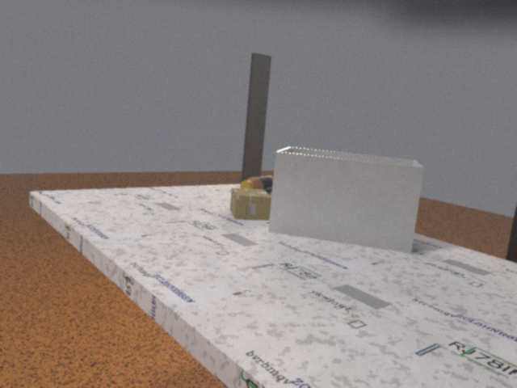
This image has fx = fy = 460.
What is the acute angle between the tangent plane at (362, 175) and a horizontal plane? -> 90 deg
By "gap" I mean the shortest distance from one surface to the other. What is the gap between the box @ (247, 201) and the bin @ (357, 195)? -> 15 millimeters
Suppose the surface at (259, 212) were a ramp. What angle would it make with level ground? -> 90 deg
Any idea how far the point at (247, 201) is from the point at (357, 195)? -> 201 millimeters
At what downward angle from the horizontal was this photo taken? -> 10 deg
